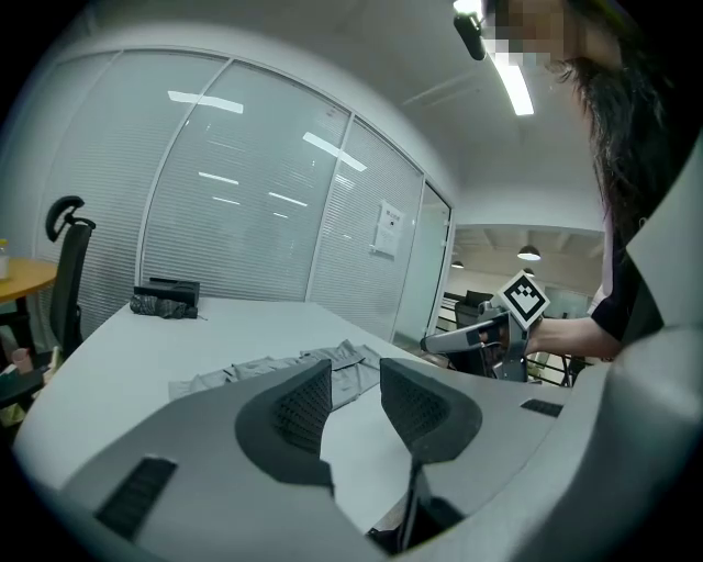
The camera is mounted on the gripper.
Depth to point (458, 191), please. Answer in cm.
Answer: Looks like 229 cm.
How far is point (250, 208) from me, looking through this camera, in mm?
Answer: I'd say 832 mm.
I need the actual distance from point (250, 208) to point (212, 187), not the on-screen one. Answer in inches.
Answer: Close to 10 in.
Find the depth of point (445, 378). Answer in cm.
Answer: Estimated at 7 cm.
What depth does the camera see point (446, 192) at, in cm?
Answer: It's about 205 cm away.
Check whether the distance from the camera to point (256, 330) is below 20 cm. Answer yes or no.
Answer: no
